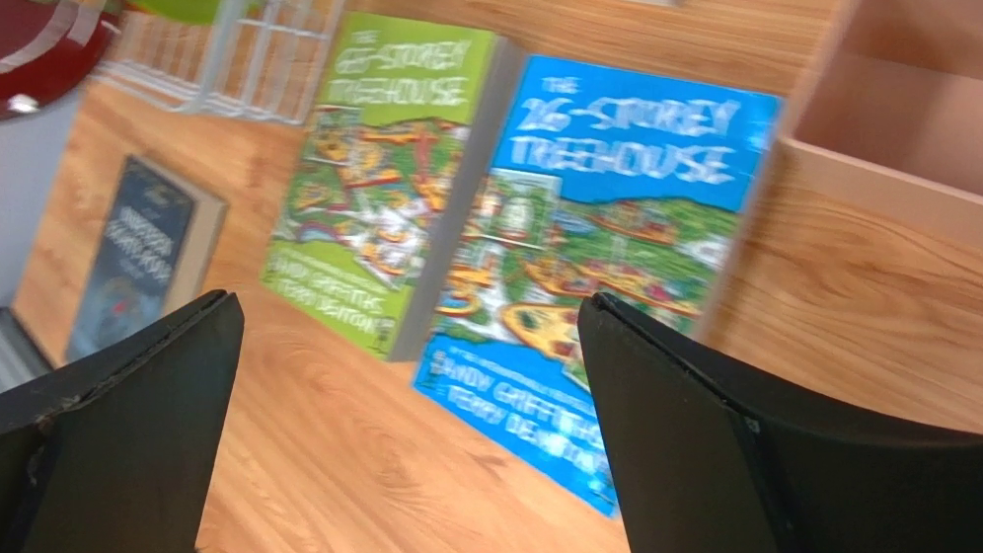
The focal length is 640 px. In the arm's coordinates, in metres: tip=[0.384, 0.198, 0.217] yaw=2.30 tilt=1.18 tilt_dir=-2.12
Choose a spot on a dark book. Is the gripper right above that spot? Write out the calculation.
Dark book: pixel (165, 217)
Spot straight below the gripper: (646, 334)
Gap right in the image ≈ -0.378 m
Gap up in the image ≈ 0.106 m
Image right, in the arm's axes = (cos(yaw), sin(yaw)) = (cos(2.30), sin(2.30)) = (-0.666, 0.746)
Image up, in the arm's axes = (-sin(yaw), cos(yaw)) = (-0.746, -0.666)
Move = gap right * image right + gap up * image up = -0.378 * (-0.666, 0.746) + 0.106 * (-0.746, -0.666) = (0.173, -0.353) m
Goal = tip + move = (0.384, 0.198) + (0.173, -0.353) = (0.557, -0.155) m
Length of the move = sqrt(0.173^2 + (-0.353)^2) = 0.393 m
Lined up (within 0.02 m)? 0.393 >= 0.02, so no
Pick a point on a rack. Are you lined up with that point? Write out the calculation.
Rack: pixel (248, 59)
Spot straight below the gripper: (646, 334)
Gap right in the image ≈ -0.301 m
Gap up in the image ≈ 0.232 m
Image right, in the arm's axes = (cos(yaw), sin(yaw)) = (cos(2.30), sin(2.30)) = (-0.666, 0.746)
Image up, in the arm's axes = (-sin(yaw), cos(yaw)) = (-0.746, -0.666)
Move = gap right * image right + gap up * image up = -0.301 * (-0.666, 0.746) + 0.232 * (-0.746, -0.666) = (0.027, -0.379) m
Goal = tip + move = (0.384, 0.198) + (0.027, -0.379) = (0.411, -0.181) m
Length of the move = sqrt(0.027^2 + (-0.379)^2) = 0.380 m
Lined up (within 0.02 m)? 0.380 >= 0.02, so no
